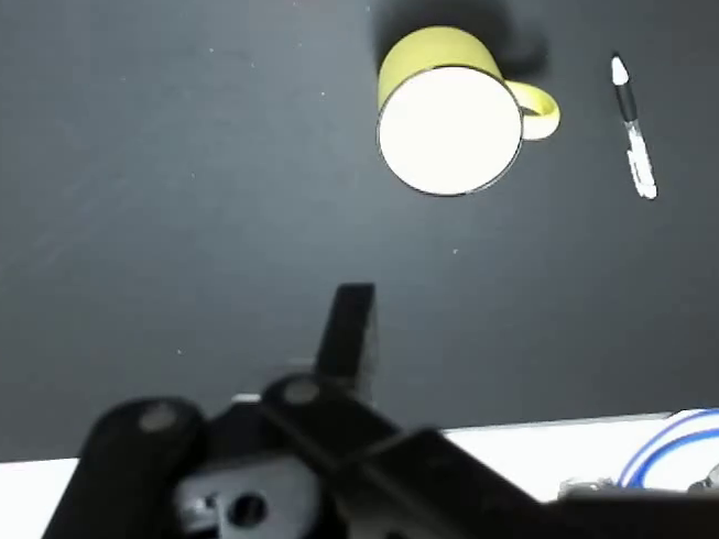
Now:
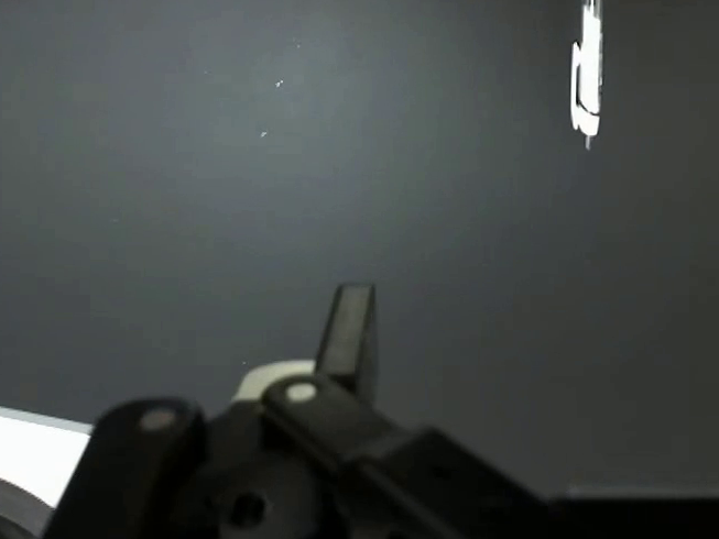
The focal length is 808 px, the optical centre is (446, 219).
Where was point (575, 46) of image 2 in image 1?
[628, 152]
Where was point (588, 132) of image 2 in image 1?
[650, 196]
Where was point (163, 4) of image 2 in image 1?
[383, 206]
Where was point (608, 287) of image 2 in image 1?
[687, 273]
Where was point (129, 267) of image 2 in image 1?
[393, 345]
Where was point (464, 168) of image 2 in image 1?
[579, 235]
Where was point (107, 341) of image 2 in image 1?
[388, 388]
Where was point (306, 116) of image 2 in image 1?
[478, 236]
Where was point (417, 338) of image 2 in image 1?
[575, 334]
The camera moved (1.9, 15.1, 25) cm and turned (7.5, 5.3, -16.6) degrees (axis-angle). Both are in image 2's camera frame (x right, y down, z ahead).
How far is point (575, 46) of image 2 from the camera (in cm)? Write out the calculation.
Match in image 1: (628, 152)
Lens distortion: small
With the camera's turn undone = (628, 152) rotated by (-7.5, -5.3, 16.6) degrees = (548, 300)
Shift in y = 300 - 46 = 254 px
Pixels from centre = 300 - 219 = 81 px
Depth = (focal length · move down - pixels from centre · move ahead) / shift = (808 · 15.1 - 81 · 25) / 254 = (12200.8 - 2025) / 254 = 10175.8 / 254 = 40.1 cm
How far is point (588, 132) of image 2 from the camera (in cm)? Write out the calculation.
Match in image 1: (650, 196)
Lens distortion: small
With the camera's turn undone = (650, 196) rotated by (-7.5, -5.3, 16.6) degrees = (557, 348)
Shift in y = 348 - 132 = 216 px
Pixels from centre = 348 - 219 = 129 px
Depth = (focal length · move down - pixels from centre · move ahead) / shift = (808 · 15.1 - 129 · 25) / 216 = (12200.8 - 3225) / 216 = 8975.8 / 216 = 41.6 cm
